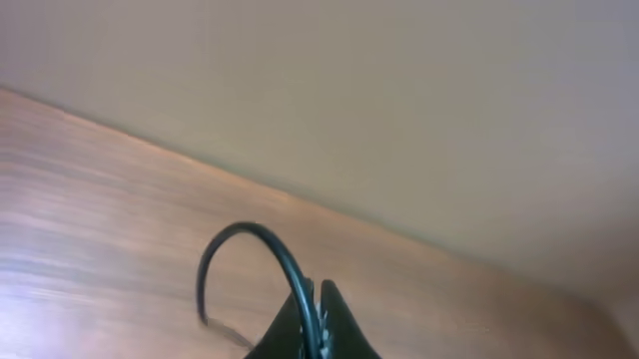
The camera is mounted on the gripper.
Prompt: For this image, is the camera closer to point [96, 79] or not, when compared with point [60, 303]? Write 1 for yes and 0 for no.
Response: 0

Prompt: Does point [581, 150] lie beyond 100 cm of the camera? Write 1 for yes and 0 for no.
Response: 0

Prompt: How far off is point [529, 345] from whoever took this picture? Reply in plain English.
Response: The depth of point [529, 345] is 63.8 cm.

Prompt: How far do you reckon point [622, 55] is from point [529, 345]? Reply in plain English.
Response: distance from point [622, 55] to point [529, 345] is roughly 54.5 cm

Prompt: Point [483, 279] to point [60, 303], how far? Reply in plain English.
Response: The distance of point [483, 279] from point [60, 303] is about 74.3 cm.

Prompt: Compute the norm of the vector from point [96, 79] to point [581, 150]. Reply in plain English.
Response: The distance of point [96, 79] from point [581, 150] is about 74.1 cm.

